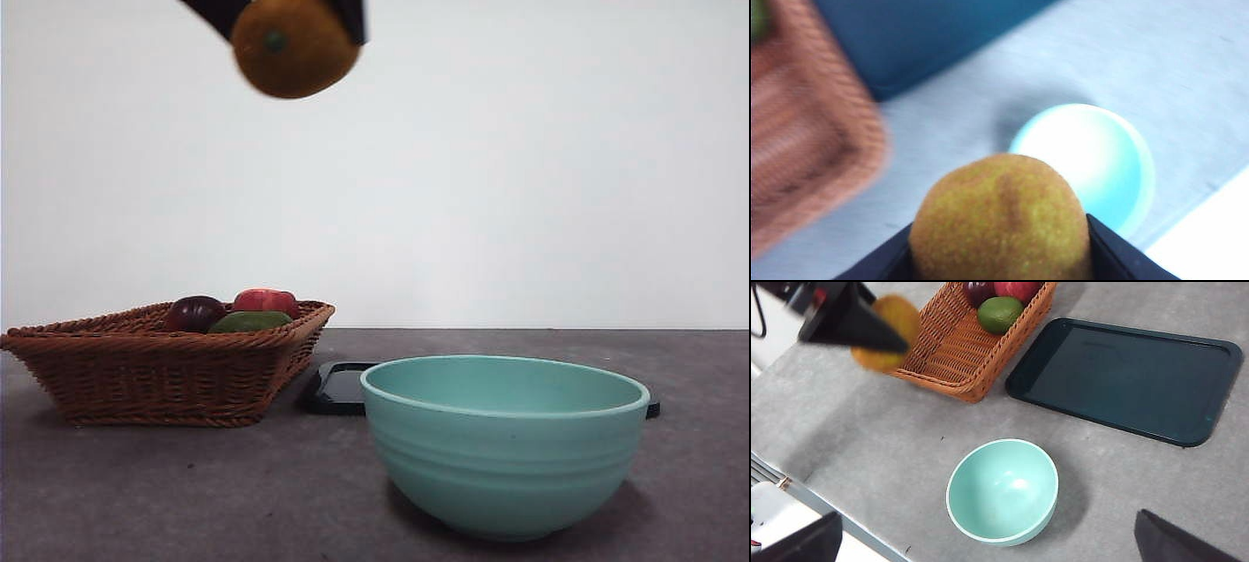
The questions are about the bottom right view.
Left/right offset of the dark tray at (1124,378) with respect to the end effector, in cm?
right 17.4 centimeters
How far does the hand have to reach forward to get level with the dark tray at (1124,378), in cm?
~39.4 centimeters
